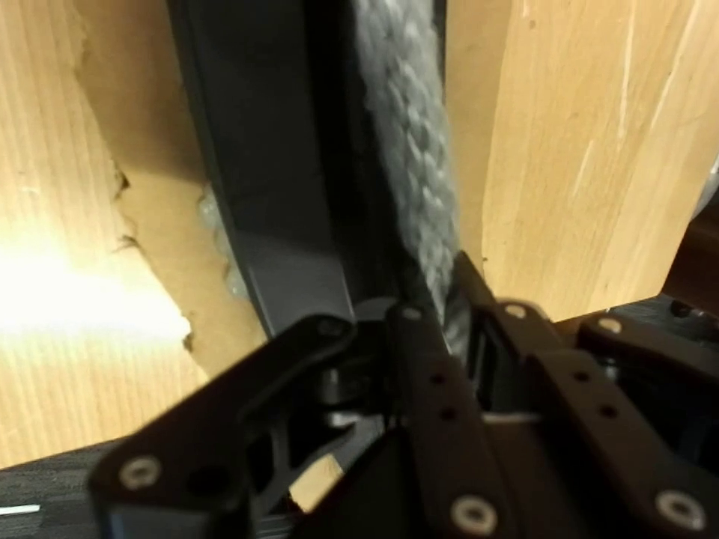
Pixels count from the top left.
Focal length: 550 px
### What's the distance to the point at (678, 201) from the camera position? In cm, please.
About 36.2 centimeters

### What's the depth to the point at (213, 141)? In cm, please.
About 12.5 centimeters

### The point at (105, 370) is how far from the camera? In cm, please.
About 22.5 centimeters

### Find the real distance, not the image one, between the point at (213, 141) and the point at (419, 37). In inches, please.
About 2.2 inches

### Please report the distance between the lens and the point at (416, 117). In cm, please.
About 13.8 centimeters

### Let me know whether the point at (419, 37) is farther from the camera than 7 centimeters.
Yes

